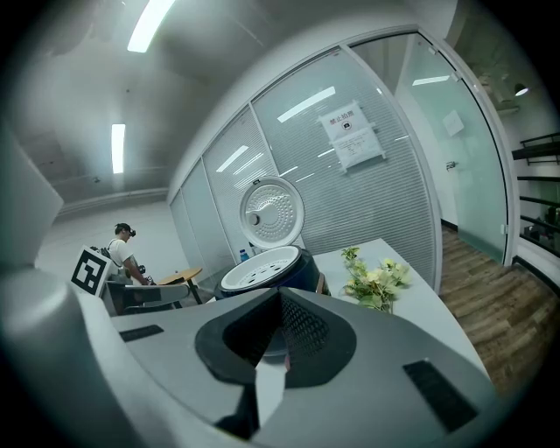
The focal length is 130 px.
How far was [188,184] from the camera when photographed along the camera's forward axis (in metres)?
2.141

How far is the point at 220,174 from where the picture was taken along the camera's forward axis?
5.286 ft

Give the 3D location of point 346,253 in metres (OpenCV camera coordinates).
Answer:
(0.305, 0.135, 0.542)

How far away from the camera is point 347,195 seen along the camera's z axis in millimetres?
931

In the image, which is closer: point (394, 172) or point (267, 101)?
point (394, 172)

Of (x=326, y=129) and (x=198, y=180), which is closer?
(x=326, y=129)

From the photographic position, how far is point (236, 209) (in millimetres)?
1569

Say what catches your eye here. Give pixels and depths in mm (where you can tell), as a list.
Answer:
- person (120, 248)
- tray (260, 268): 426 mm

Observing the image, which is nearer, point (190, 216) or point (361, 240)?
point (361, 240)

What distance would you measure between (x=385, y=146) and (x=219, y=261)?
8.225 ft

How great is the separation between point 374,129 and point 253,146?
1101 millimetres

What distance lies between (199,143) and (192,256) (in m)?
2.412

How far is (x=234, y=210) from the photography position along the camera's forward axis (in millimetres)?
1598

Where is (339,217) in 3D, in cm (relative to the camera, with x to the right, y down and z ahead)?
(49.1, -4.4, 99.6)

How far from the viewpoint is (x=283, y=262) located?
1.284ft

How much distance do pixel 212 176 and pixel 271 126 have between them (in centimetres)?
110.0

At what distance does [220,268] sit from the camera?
208.8 cm

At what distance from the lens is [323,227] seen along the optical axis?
108.1cm
